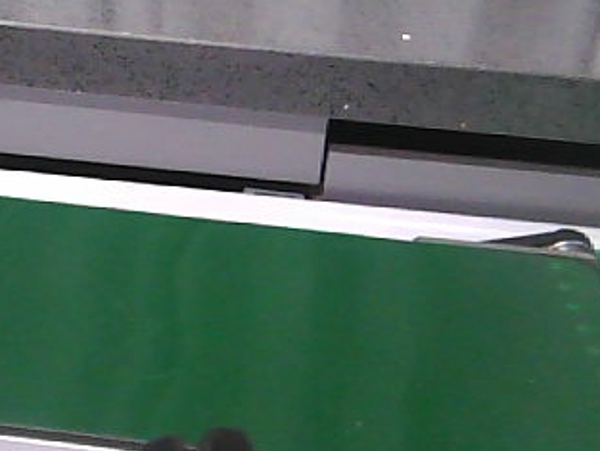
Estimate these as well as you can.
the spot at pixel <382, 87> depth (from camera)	56 centimetres
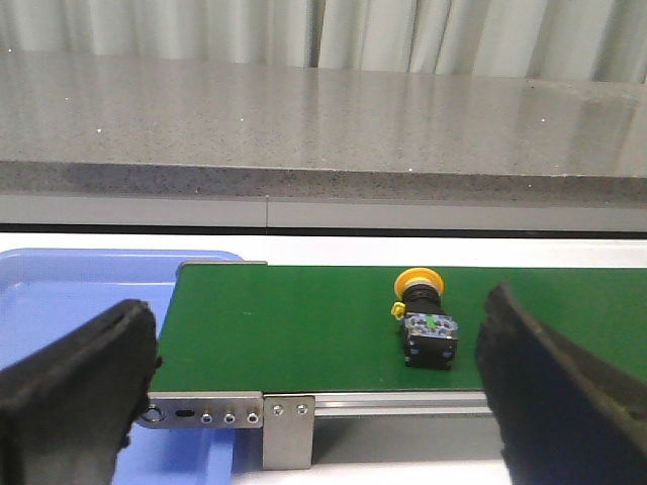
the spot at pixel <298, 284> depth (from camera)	43 centimetres
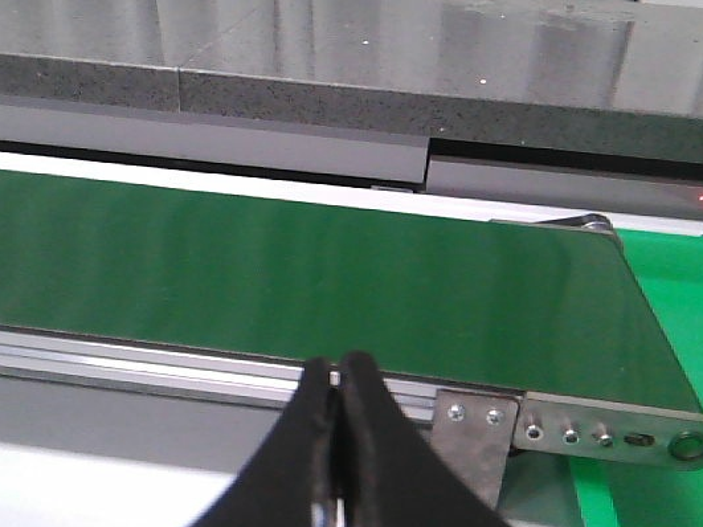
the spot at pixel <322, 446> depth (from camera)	8 centimetres
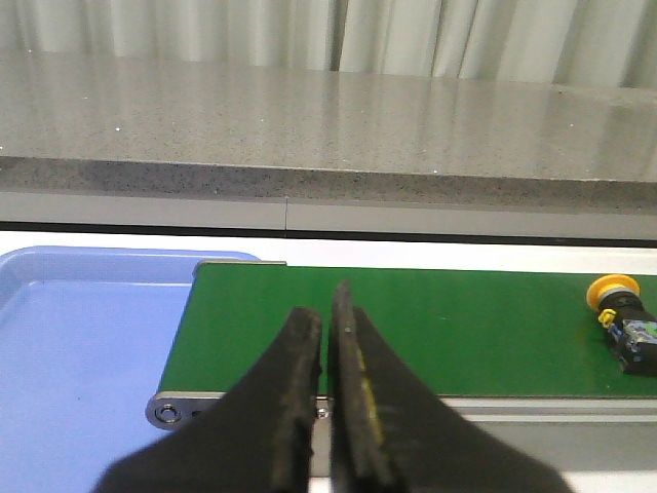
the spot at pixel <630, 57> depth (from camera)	116 centimetres
